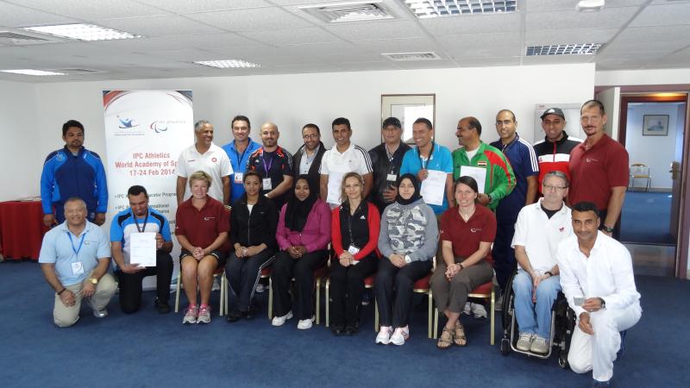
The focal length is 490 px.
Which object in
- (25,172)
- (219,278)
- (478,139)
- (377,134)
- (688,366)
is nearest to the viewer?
(688,366)

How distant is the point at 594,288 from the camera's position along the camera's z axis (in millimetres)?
3123

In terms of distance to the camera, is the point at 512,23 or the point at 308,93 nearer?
the point at 512,23

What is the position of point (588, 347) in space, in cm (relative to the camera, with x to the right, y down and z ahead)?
(160, 101, 323)

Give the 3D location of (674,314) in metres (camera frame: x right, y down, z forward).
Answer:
(3.02, 1.10, 4.51)

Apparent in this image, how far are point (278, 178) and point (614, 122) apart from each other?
3.92 metres

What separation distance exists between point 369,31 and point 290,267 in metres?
2.08

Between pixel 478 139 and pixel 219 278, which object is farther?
pixel 219 278

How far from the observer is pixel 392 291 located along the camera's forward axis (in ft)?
13.0

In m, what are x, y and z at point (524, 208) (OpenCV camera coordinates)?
(1.36, 0.11, 3.72)

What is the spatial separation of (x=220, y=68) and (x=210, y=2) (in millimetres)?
3142

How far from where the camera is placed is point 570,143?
451cm

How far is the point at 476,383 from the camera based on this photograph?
318 cm

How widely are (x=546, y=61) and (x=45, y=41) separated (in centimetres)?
501

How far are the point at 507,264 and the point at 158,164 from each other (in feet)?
12.2

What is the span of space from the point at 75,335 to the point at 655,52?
587 cm

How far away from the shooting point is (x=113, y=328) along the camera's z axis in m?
4.25

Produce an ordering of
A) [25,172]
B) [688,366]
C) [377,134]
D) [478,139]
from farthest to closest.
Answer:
[25,172] → [377,134] → [478,139] → [688,366]

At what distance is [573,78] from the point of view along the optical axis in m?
5.68

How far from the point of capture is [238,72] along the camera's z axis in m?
6.45

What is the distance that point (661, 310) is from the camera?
461cm

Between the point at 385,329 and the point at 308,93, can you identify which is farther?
the point at 308,93

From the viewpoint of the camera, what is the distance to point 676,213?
6.16m
